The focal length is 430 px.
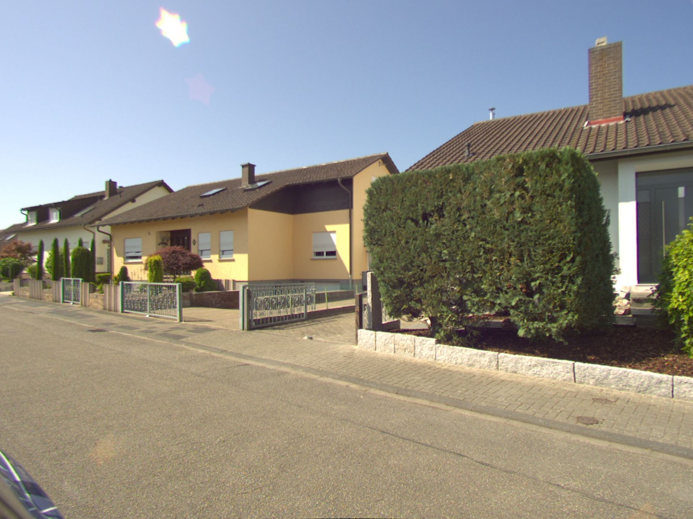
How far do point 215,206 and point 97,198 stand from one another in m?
25.2

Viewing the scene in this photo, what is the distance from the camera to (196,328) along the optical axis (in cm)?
1095

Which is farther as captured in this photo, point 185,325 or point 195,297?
point 195,297

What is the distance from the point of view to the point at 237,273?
65.3 ft

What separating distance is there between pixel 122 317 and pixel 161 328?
12.0 ft

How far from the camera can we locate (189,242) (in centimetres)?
2332

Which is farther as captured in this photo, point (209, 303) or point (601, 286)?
point (209, 303)

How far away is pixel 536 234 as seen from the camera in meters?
5.63

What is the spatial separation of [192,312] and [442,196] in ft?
37.7

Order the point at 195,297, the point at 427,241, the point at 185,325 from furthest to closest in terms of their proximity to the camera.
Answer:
the point at 195,297
the point at 185,325
the point at 427,241

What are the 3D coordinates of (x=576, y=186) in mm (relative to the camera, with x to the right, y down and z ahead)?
(2931, -910, 5438)

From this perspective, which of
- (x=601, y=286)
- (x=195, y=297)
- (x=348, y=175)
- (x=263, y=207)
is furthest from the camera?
(x=263, y=207)

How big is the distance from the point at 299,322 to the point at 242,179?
14.8 metres

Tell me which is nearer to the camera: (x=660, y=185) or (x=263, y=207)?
(x=660, y=185)

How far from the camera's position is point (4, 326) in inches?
475

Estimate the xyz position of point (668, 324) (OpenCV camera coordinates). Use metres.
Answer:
(4.74, 0.93, 6.25)

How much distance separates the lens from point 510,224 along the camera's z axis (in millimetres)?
5865

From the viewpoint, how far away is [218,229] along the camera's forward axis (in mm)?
20644

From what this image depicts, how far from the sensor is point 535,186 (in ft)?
18.5

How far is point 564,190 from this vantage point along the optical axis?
5.42m

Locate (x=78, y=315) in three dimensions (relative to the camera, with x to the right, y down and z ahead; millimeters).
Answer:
(-9114, 1852, 14907)

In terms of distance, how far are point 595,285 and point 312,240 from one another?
16.8 metres

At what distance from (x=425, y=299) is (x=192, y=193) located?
80.9 ft
